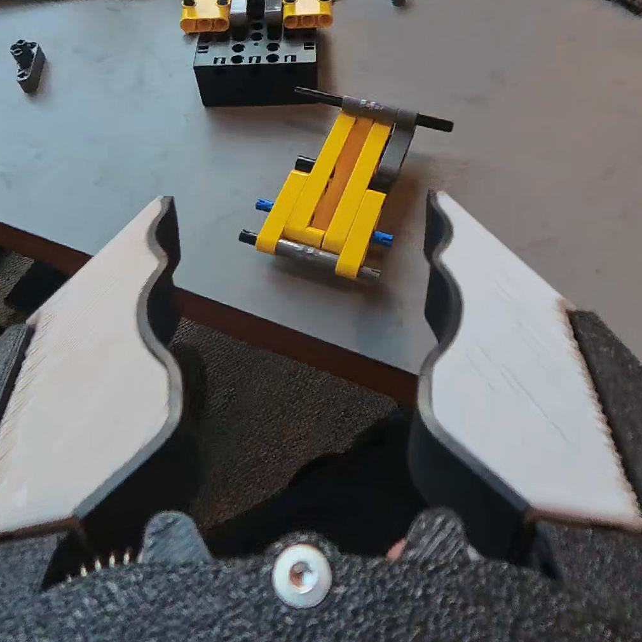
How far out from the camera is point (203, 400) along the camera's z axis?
2.893 ft

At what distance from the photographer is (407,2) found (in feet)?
0.884

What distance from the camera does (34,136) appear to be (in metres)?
0.232

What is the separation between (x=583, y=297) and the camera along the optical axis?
192 millimetres

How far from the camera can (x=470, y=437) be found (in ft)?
0.243

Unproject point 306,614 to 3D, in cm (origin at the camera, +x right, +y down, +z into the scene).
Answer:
(-0.2, 2.8, 5.6)

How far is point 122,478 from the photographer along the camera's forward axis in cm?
6.7

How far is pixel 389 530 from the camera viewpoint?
0.873ft

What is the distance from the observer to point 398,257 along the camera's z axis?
201mm

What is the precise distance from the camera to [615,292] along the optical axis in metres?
0.193

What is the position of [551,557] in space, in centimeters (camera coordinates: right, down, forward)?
(2.6, 2.6, 6.3)
